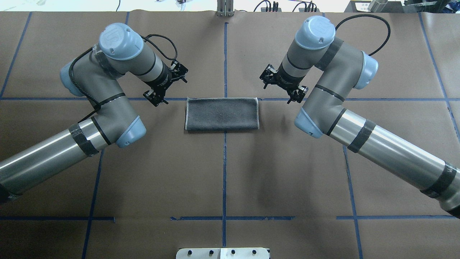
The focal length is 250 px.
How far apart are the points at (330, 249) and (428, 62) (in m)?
0.80
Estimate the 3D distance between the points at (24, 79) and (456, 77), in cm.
158.8
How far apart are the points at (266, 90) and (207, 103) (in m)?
0.22
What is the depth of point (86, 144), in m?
0.53
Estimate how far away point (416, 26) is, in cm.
102.4
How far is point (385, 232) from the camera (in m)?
0.75
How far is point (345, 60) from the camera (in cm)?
55.1
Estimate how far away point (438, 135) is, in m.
0.86
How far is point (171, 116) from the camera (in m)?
0.87
